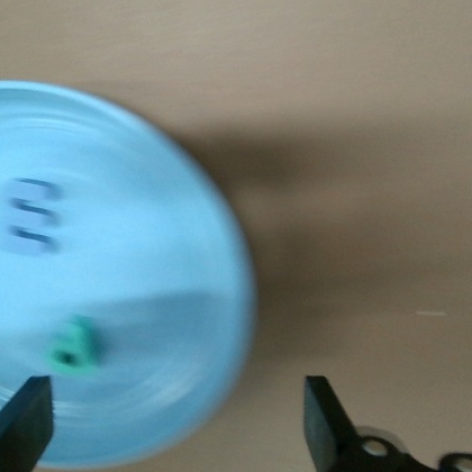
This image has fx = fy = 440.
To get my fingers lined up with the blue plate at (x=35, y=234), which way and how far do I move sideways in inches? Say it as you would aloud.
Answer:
Left: three inches
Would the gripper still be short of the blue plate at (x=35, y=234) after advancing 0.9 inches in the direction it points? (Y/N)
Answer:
Y
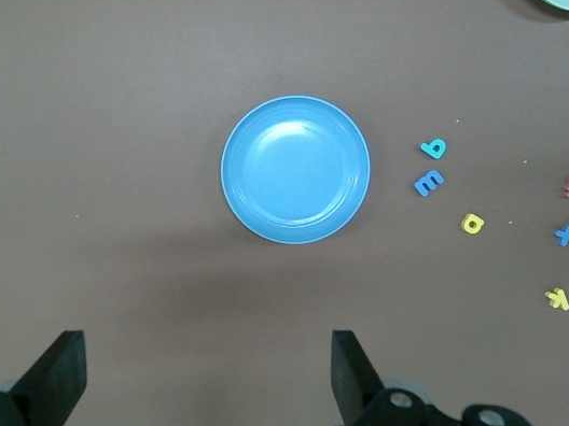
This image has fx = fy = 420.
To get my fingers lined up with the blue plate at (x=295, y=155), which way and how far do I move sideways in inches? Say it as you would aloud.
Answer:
Right: four inches
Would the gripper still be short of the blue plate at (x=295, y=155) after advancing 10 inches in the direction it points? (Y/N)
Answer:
Y
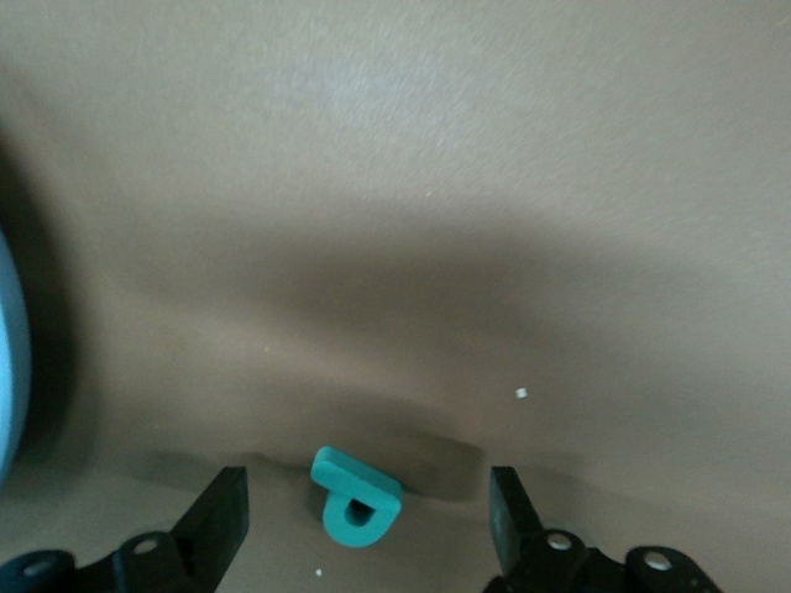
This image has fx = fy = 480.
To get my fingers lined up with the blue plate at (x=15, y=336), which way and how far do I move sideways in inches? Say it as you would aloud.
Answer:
Left: three inches
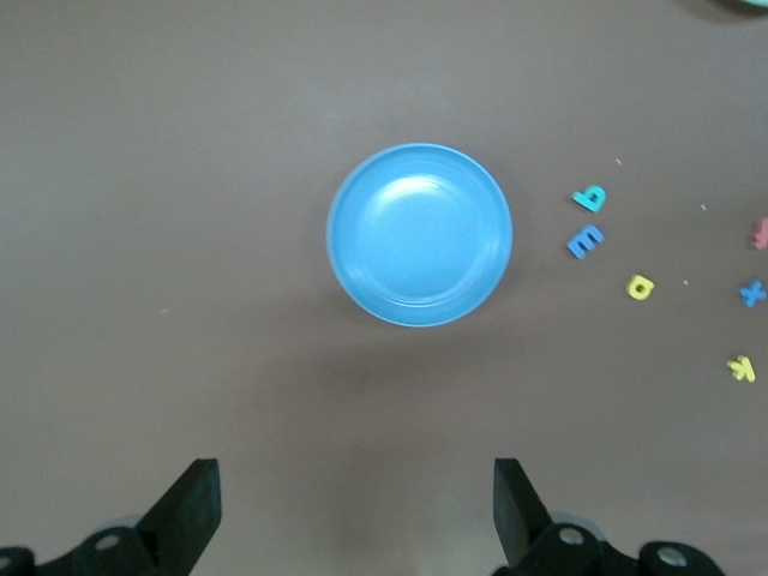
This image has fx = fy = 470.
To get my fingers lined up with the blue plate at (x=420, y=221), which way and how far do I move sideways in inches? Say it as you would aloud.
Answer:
Right: two inches
